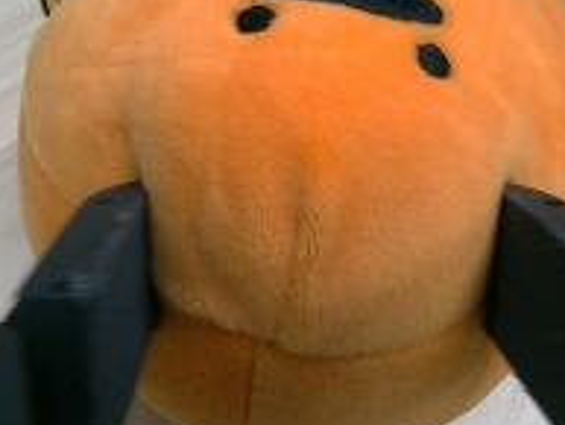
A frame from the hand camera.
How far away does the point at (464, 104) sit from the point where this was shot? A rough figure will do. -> 8 cm
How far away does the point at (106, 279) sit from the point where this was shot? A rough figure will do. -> 7 cm
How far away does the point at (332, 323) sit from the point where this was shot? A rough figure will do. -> 8 cm
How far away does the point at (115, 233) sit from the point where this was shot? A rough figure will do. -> 7 cm
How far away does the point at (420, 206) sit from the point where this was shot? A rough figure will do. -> 8 cm
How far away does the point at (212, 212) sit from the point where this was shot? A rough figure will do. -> 8 cm
